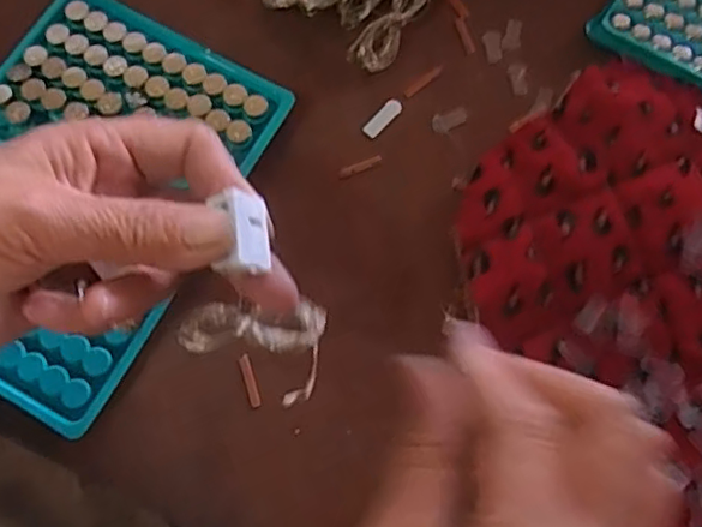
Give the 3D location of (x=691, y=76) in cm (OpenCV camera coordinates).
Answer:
(17.4, -9.6, 36.1)

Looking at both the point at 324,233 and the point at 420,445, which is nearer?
the point at 420,445

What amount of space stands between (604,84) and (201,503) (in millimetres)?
274

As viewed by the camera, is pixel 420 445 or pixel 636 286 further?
pixel 636 286

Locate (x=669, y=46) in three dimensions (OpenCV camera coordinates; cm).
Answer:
(16.5, -11.3, 36.6)

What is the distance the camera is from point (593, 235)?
1.091 ft

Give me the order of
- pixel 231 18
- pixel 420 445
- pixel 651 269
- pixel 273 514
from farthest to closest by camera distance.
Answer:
pixel 231 18 > pixel 651 269 > pixel 273 514 > pixel 420 445

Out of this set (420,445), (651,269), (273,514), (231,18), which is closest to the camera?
(420,445)

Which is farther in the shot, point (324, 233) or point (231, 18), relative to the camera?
point (231, 18)

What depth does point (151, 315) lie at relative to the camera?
306 millimetres

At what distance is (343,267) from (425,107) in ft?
0.309

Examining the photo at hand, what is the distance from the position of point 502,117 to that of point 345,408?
6.53 inches

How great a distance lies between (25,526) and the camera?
0.323 meters

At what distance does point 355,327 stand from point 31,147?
15.7 centimetres

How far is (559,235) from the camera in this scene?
1.086ft

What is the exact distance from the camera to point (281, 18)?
36.0cm

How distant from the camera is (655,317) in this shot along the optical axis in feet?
1.068

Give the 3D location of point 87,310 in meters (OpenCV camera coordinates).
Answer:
(-0.084, 0.015, 0.221)

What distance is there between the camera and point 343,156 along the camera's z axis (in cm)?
34.5

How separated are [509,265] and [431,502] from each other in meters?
0.140

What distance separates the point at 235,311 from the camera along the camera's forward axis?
0.856 feet

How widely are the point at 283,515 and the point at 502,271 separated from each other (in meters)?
0.145

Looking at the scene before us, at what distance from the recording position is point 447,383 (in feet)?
0.748
